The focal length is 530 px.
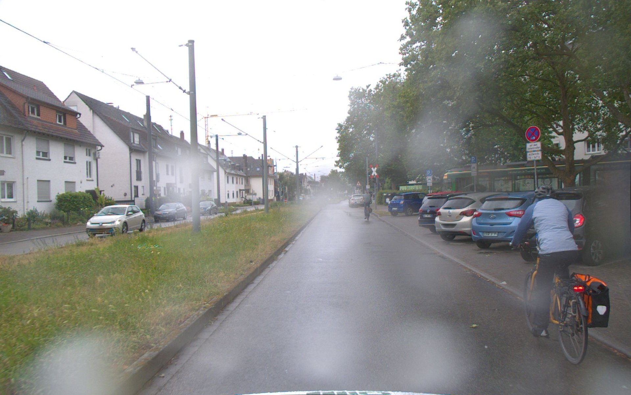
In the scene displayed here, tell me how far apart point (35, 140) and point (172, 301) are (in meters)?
36.1

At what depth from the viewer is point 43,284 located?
779 centimetres

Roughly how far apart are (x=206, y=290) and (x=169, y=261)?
226 centimetres

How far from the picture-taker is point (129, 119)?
6599 centimetres

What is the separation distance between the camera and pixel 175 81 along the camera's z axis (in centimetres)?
1972

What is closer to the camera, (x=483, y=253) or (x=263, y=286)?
(x=263, y=286)

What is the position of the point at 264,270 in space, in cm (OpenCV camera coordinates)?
(-119, 154, 1119)

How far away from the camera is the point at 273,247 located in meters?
14.8

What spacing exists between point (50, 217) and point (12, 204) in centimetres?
244

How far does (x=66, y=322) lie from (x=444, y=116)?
33.8 metres

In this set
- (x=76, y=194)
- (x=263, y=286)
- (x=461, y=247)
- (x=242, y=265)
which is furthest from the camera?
(x=76, y=194)

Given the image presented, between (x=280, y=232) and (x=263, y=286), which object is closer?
(x=263, y=286)

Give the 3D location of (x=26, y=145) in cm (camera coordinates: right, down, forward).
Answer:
(-2028, -320, 3661)

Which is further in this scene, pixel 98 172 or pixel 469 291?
pixel 98 172

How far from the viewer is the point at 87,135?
46184 millimetres

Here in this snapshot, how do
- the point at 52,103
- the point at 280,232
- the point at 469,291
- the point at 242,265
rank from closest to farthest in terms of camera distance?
the point at 469,291 < the point at 242,265 < the point at 280,232 < the point at 52,103

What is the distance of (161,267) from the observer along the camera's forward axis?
9659mm

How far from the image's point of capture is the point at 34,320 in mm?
5738

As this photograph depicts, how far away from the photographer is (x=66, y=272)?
9.64 meters

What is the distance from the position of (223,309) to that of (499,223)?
8935 mm

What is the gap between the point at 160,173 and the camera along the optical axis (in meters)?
64.5

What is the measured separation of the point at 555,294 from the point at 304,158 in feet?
190

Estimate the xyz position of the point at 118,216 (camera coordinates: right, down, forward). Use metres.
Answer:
(-9.85, 1.01, 25.89)
